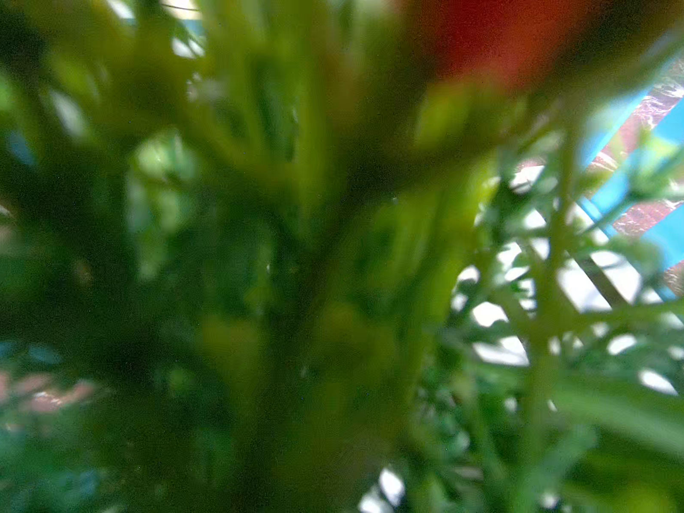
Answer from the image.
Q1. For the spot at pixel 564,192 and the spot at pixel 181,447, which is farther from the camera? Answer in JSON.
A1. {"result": "spot at pixel 181,447"}

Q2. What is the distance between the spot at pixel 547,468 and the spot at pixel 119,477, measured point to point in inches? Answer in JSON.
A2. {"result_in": 3.6}

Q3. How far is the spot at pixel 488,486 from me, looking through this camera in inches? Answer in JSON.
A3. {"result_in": 3.2}

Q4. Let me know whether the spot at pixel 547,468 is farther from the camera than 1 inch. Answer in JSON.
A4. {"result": true}

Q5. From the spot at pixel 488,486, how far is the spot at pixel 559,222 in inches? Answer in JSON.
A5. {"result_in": 2.8}

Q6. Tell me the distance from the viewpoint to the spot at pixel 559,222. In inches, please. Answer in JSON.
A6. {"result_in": 2.2}

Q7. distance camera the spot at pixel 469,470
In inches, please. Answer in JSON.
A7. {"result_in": 2.6}

